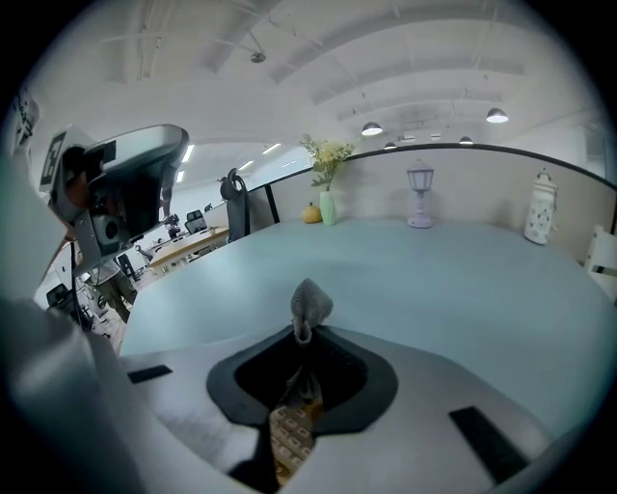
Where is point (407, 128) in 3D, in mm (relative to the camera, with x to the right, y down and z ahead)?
(3458, -4304, 3680)

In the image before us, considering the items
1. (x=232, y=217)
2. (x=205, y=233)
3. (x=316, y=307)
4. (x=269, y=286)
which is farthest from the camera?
(x=205, y=233)

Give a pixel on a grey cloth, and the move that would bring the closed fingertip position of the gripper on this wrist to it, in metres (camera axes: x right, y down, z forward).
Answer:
[311,303], offset (0.009, -0.015, -0.004)

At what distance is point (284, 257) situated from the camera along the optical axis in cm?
35.6

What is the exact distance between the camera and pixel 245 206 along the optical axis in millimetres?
764

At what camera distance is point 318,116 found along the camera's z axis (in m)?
3.112

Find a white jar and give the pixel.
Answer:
[542,223]

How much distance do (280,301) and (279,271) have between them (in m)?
0.094

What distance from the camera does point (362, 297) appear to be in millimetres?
181

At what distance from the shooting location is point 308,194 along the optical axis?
2.269 ft

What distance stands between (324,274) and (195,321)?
23.2 centimetres

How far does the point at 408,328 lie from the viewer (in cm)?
12.2

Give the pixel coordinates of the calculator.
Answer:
(288, 439)

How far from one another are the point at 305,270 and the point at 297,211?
56.8 centimetres

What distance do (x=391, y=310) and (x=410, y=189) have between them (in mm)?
462

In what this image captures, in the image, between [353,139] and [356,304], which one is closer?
[356,304]

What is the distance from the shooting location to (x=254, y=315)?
7.37 inches

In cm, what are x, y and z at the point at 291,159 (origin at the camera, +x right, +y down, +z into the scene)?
(-62.4, -319.9, 463.5)

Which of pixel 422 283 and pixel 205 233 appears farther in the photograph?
pixel 205 233

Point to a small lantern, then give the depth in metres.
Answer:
(420, 206), 0.349 metres

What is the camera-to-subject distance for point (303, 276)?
25.8 centimetres
